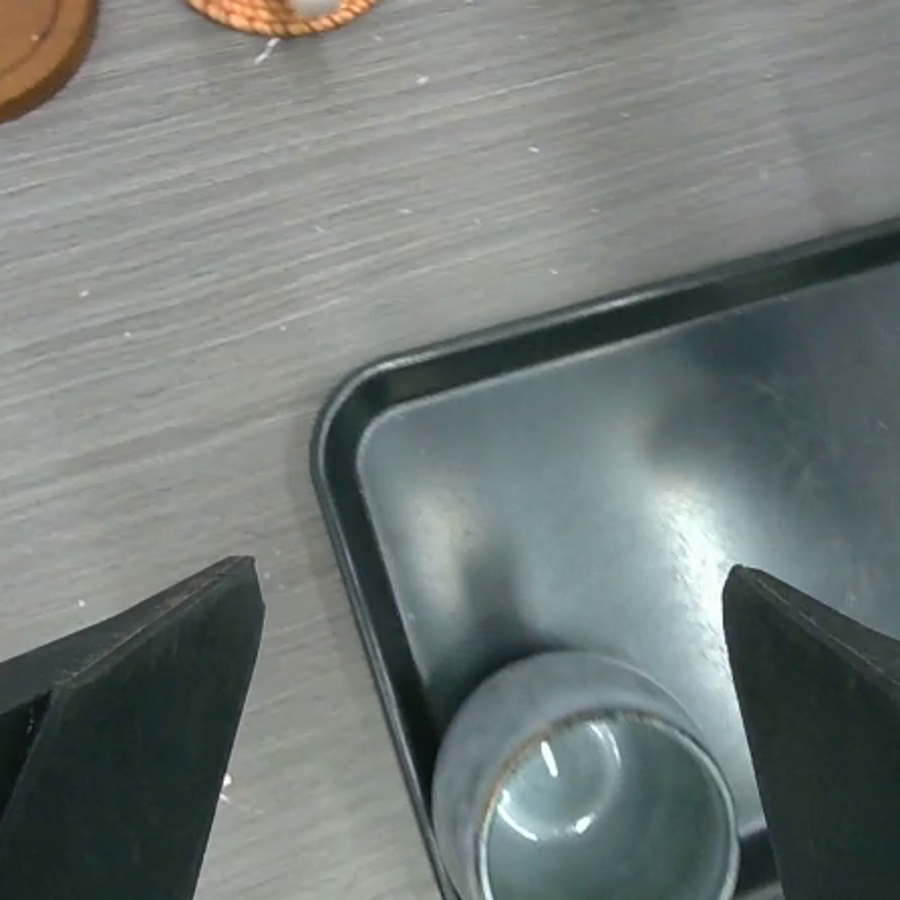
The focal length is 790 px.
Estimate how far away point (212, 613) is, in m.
0.123
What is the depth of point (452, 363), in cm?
30.2
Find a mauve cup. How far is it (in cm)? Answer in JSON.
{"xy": [584, 806], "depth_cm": 30.4}
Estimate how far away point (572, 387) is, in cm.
32.4
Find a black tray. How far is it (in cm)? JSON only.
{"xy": [874, 413], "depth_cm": 34.6}
